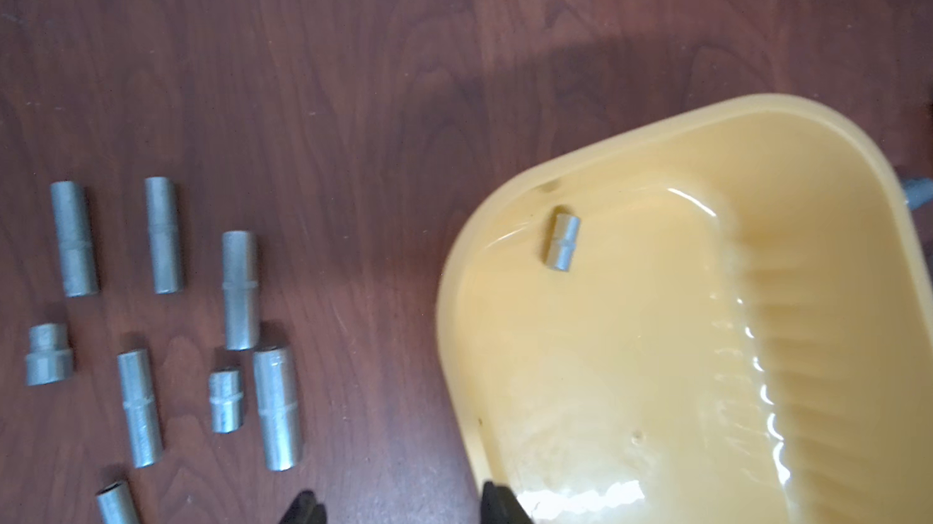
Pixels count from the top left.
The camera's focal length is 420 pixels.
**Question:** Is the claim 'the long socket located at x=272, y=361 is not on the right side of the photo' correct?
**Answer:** yes

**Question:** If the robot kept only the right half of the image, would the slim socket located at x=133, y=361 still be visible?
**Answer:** no

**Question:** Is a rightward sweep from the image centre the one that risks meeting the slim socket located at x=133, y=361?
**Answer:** no

